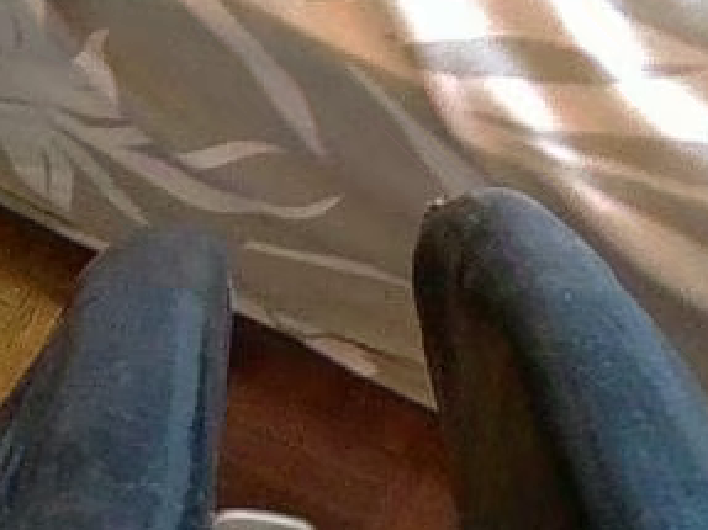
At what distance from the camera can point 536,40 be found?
0.767 ft

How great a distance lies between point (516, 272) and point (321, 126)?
0.20 meters

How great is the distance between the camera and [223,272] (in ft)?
0.28

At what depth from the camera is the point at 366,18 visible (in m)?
0.24

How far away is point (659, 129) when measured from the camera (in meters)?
0.24

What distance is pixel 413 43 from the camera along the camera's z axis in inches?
9.36

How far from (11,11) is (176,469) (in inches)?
9.61

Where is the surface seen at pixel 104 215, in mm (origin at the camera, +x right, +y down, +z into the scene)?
(-103, -20, 400)

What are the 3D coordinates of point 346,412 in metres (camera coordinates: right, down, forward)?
(-0.007, 0.093, 0.616)

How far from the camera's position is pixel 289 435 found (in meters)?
0.61

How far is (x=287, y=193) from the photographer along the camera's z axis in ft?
1.06

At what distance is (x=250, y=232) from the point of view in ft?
1.20

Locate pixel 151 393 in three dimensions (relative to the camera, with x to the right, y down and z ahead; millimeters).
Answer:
(-13, 8, 63)

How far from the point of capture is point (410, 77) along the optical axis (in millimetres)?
243
